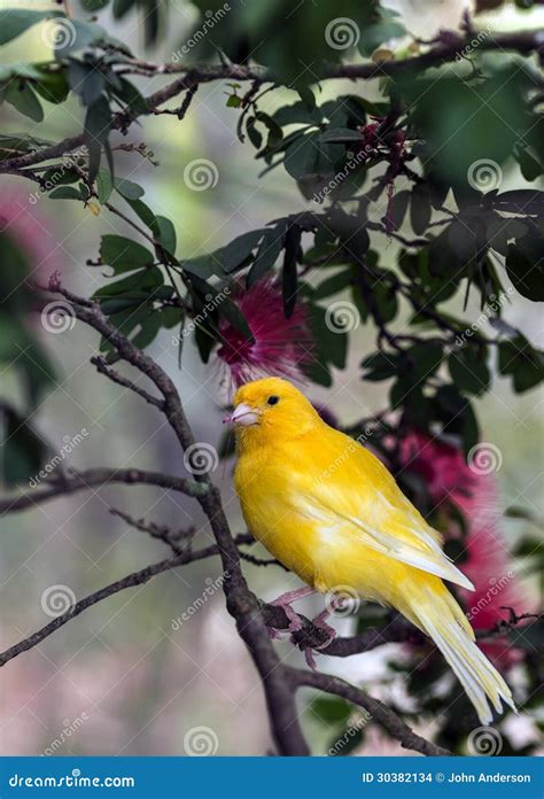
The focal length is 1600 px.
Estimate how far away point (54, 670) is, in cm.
62.1
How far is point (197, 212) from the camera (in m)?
0.62
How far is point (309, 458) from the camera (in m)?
0.50
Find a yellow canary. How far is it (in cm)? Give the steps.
Position in the image: (348, 526)
Edges: (234, 398), (513, 705)
Apparent size = √((513 - 234)² + (705 - 398)²) = 415 px
True size ≈ 12.6 cm
Depth = focal length · true size / apparent size = 1600 · 12.6 / 415 = 48.6 cm
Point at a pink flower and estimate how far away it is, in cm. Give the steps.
Position in the image: (479, 535)
Edges: (435, 439), (518, 659)
Apparent size = √((518 - 435)² + (659 - 439)²) = 235 px
True size ≈ 8.0 cm
Depth = focal length · true size / apparent size = 1600 · 8.0 / 235 = 54.5 cm
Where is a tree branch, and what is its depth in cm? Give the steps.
Position in the image: (222, 535)
Edges: (56, 280), (308, 752)
Apparent size = √((308 - 56)² + (752 - 280)²) = 535 px
True size ≈ 14.2 cm
Depth = focal length · true size / apparent size = 1600 · 14.2 / 535 = 42.5 cm
